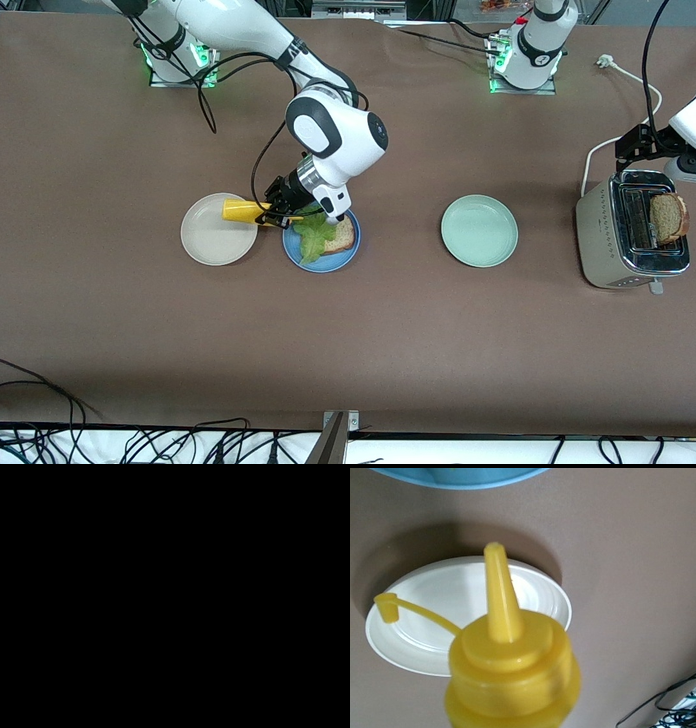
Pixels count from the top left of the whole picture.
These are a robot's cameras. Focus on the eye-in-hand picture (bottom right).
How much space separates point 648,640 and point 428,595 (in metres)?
0.330

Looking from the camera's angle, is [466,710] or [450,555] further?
[450,555]

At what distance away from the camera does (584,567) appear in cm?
33.6

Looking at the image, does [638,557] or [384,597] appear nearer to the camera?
[384,597]

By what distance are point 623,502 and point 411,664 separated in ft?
0.926

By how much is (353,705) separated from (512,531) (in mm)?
372

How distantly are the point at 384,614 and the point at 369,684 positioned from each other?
0.254 meters

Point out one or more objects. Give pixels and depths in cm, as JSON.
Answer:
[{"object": "bottle", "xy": [510, 666], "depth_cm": 9.2}]

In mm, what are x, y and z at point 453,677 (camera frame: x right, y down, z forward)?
(-20, 23, 98)

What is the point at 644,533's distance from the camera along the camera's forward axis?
31.0cm

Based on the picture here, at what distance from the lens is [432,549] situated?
0.939ft

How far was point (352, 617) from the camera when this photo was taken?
1.114ft

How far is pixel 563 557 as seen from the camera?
0.320 metres

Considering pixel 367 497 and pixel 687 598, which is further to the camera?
pixel 687 598

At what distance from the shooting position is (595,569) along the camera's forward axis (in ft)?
1.115

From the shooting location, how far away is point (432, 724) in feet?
1.986

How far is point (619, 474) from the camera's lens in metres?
0.255

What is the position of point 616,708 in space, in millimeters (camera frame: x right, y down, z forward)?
(212, 249, 739)
